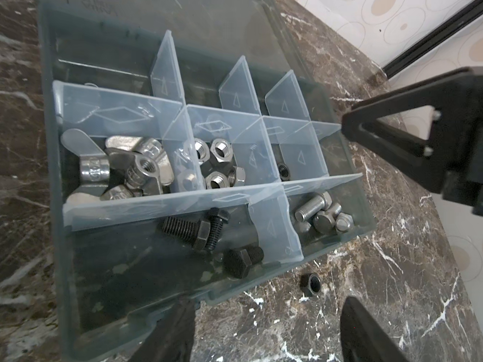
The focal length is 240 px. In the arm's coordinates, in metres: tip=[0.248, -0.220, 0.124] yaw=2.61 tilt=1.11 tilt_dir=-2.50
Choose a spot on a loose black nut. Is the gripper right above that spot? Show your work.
Loose black nut: at (311, 283)
Where the gripper would land: (164, 317)
Error right in the picture ≈ 0.148 m
Error up in the picture ≈ 0.028 m
Picture right, in the arm's axes = (cos(yaw), sin(yaw)) = (cos(2.61), sin(2.61)) = (-0.862, 0.507)
Picture up, in the arm's axes = (-sin(yaw), cos(yaw)) = (-0.507, -0.862)
Move = error right × picture right + error up × picture up = 0.148 × (-0.862, 0.507) + 0.028 × (-0.507, -0.862) = (-0.142, 0.051) m
Goal = tip + move = (0.248, -0.220) + (-0.142, 0.051) = (0.106, -0.169) m
Length of the move = √((-0.142)² + 0.051²) = 0.151 m
Lined up (within 0.02 m)? 0.151 ≥ 0.02, so no
